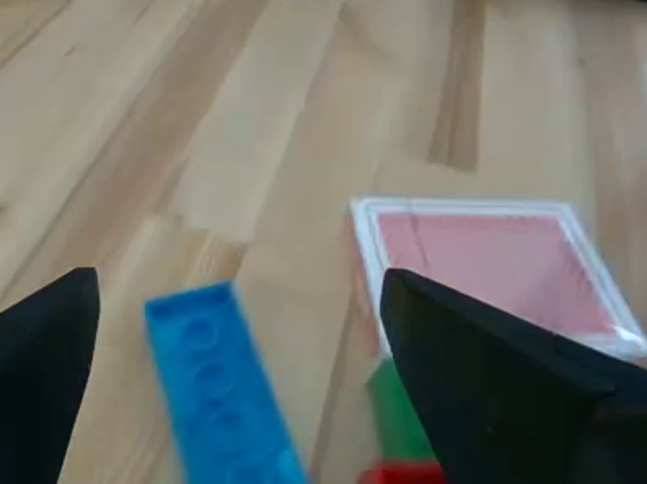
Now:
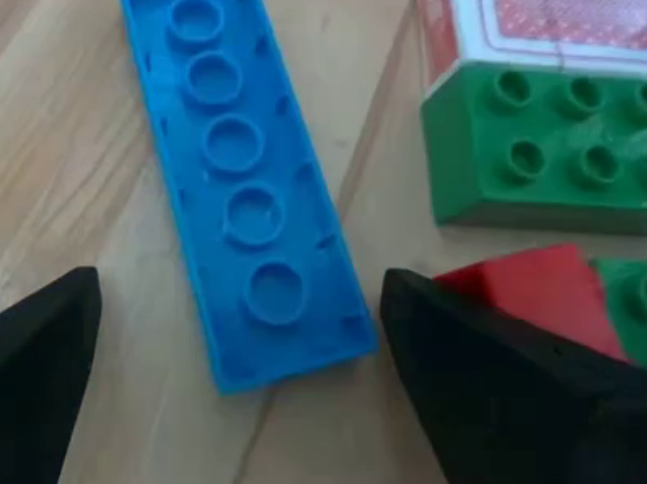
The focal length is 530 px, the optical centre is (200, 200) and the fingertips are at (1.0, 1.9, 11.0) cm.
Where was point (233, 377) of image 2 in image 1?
out of view
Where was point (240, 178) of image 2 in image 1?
[236, 460]
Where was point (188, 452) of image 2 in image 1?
out of view
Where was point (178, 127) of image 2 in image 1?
[190, 419]
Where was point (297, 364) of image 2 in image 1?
out of view
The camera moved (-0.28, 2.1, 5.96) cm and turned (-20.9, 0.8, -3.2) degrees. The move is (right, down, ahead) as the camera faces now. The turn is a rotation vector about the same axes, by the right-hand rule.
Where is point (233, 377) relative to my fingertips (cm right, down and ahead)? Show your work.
Match in image 1: out of view, so can't triangulate
Estimated depth ≈ 9.9 cm
Right of the camera = (x - centre x) × depth / focal length = (233 - 200) × 9.9 / 530 = 0.6 cm
Down from the camera = (y - centre y) × depth / focal length = (377 - 200) × 9.9 / 530 = 3.3 cm
Offset = (right, down, depth) - fingertips = (0.6, 3.3, 9.9) - (1.0, 1.9, 11.0) = (-0.4, 1.4, -1.1) cm
Is that point where the fingertips would close? yes
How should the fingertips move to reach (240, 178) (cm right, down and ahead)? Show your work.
Match in image 1: (236, 460)
Lens distortion: small
Corrected for the turn = (236, 460) rotated by (20.9, -0.8, 3.2) degrees = (217, 250)
Disparity in y = 250 - 178 = 72 px
Pixels from centre = 250 - 200 = 50 px
Depth = (focal length × move down - pixels from centre × move ahead) / disparity = (530 × 2.1 - 50 × 5.96) / 72 = (1113 - 298) / 72 = 815 / 72 = 11.3 cm
Right of the camera = (x - centre x) × depth / focal length = (240 - 200) × 11.3 / 530 = 0.9 cm
Down from the camera = (y - centre y) × depth / focal length = (178 - 200) × 11.3 / 530 = -0.5 cm
Offset = (right, down, depth) - fingertips = (0.9, -0.5, 11.3) - (1.0, 1.9, 11.0) = (-0.1, -2.4, 0.3) cm
Is that point where the fingertips would close? no
